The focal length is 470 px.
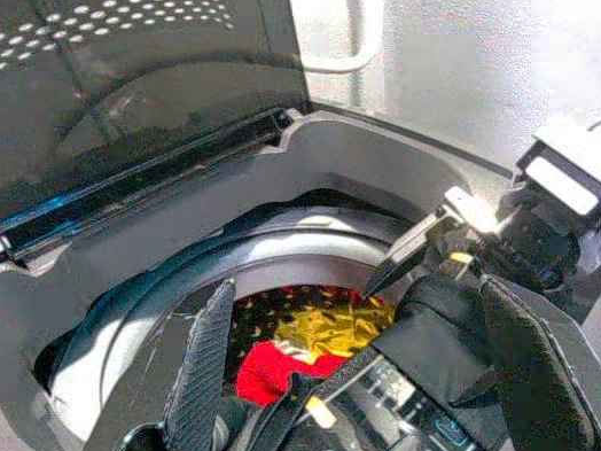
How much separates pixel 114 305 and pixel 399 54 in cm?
65.8

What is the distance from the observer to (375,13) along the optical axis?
0.764 m

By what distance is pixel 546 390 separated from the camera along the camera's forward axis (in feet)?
0.254

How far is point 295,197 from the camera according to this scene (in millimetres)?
600

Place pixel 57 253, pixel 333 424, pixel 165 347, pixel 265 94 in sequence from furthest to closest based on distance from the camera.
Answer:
pixel 265 94 > pixel 57 253 > pixel 333 424 > pixel 165 347

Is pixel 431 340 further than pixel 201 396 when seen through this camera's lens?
Yes

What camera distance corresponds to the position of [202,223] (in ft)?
1.628

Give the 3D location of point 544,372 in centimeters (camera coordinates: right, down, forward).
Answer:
(4.1, 2.5, 7.8)

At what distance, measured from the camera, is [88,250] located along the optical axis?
413 mm

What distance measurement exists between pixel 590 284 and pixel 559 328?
0.252 meters

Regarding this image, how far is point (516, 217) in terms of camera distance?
0.281 metres

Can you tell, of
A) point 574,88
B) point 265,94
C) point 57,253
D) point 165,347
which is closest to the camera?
point 165,347

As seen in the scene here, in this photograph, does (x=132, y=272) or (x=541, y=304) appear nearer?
(x=541, y=304)

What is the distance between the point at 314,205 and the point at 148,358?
1.743 feet

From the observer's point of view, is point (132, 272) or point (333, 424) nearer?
point (333, 424)

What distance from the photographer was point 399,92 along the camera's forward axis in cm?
90.0

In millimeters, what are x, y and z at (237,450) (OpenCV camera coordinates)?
(-30, 107, 219)

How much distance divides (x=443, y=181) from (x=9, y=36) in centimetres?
39.5

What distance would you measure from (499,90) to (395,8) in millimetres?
226

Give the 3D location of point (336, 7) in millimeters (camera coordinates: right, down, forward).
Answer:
(56, -339, 732)

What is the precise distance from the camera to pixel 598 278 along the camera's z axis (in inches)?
11.66

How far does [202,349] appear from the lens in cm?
8.4

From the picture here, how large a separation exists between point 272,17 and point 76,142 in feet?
0.794
